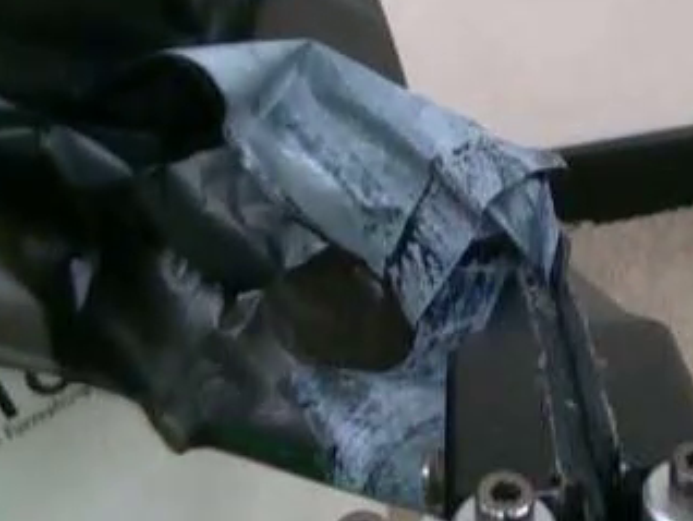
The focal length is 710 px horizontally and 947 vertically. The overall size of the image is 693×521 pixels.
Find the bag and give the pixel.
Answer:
[96,190]

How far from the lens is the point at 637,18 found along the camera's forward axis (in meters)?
0.460

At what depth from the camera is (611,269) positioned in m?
0.490

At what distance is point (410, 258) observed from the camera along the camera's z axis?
12.6 cm

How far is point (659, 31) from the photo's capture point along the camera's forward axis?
1.514 feet

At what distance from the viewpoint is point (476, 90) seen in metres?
0.498

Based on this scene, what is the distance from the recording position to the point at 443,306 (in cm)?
12.6

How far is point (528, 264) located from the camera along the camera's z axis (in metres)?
0.126

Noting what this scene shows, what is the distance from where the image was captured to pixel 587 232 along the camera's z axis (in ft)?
1.712
